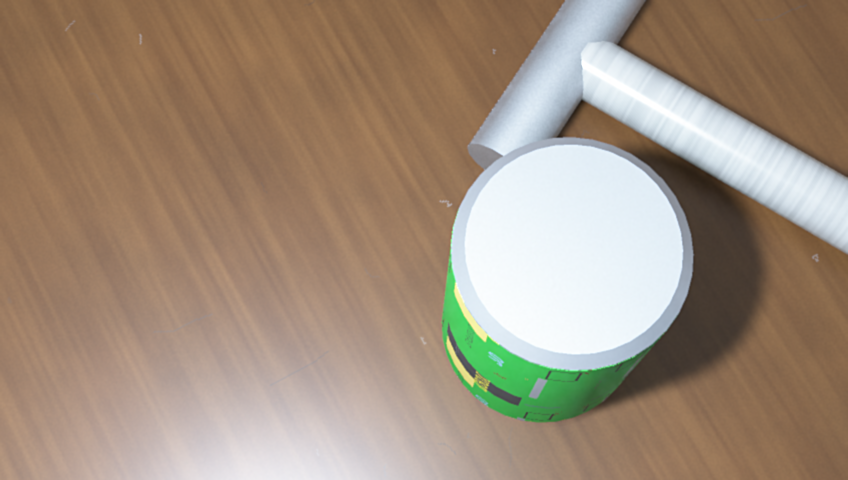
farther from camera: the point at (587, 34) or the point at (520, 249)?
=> the point at (587, 34)
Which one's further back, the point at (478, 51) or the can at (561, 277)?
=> the point at (478, 51)
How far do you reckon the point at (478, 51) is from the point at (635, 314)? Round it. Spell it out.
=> eighteen centimetres
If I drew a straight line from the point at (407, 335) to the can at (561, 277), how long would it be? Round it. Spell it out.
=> twelve centimetres
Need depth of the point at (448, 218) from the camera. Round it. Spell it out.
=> fifty-two centimetres
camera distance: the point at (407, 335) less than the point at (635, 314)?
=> no
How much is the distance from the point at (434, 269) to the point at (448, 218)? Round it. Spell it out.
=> two centimetres
